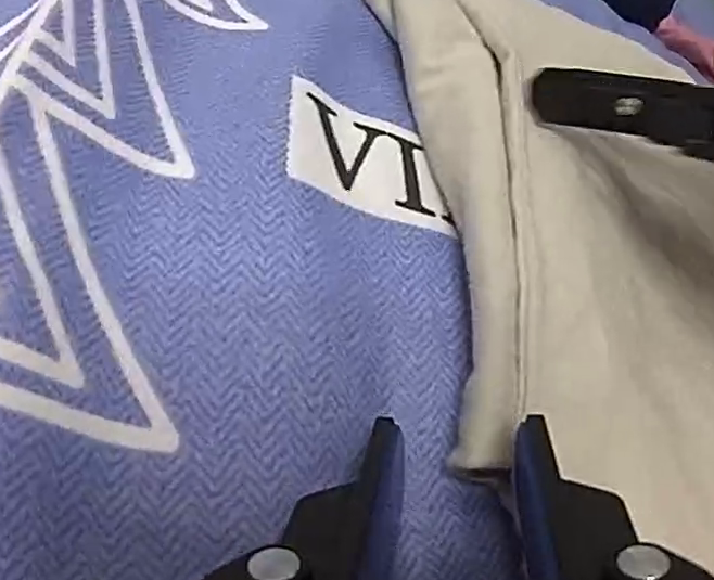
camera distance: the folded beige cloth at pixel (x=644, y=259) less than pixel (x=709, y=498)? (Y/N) N.
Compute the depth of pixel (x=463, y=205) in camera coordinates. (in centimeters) 16.1 centimetres.
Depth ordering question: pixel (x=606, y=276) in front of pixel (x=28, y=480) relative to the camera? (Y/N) N.
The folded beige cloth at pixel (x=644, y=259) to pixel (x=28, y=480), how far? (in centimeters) 16.9 centimetres.
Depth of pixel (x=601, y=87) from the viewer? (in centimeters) 17.9 centimetres.
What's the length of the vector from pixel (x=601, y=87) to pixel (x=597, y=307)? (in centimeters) 6.8 centimetres.
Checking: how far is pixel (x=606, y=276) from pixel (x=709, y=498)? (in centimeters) 6.6 centimetres.
